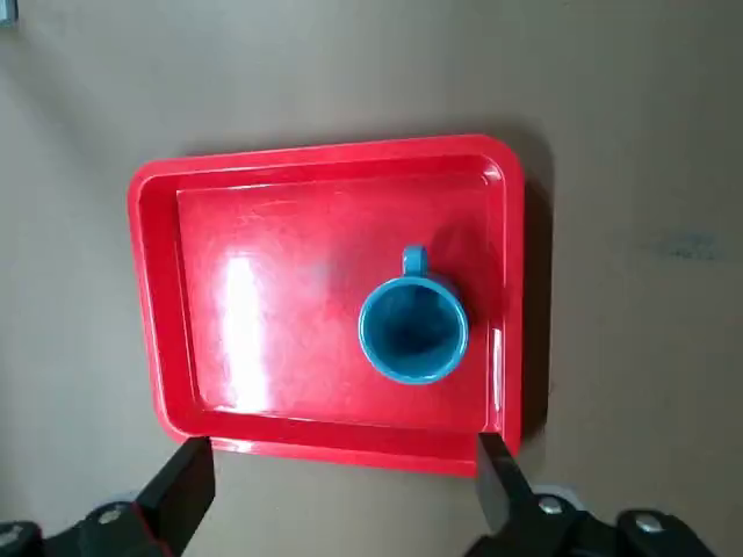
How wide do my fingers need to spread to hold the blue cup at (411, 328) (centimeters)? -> Somewhere near 7.6 centimeters.
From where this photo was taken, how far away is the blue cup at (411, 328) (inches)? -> Depth: 14.7 inches.
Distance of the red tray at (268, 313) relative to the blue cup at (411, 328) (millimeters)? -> My estimate is 133 millimeters.
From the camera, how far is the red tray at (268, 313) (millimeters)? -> Estimated at 411 millimeters.
